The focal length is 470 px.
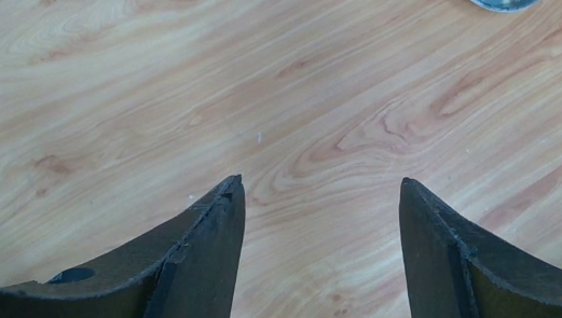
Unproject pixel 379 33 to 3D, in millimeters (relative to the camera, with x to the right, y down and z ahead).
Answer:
(76, -97, 350)

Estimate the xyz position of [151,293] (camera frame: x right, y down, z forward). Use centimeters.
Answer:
(-1.8, 1.9, 6.9)

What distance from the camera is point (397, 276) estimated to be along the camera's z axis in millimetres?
343

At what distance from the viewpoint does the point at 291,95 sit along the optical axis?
347 mm

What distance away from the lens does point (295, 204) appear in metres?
0.344

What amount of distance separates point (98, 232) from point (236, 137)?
11.6 cm

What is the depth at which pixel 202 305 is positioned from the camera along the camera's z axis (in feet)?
0.321

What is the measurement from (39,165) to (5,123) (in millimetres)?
38

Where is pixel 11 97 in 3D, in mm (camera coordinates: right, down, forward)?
(-189, -44, 343)

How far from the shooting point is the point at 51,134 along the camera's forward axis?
1.125 feet

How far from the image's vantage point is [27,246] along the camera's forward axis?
0.340 meters

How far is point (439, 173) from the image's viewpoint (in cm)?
34.7

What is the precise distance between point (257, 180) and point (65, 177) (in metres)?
0.134

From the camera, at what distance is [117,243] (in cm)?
34.1

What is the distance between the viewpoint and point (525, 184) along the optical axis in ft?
1.139

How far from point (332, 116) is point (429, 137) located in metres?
0.076

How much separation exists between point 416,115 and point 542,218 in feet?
0.415

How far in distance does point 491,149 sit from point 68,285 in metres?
0.340
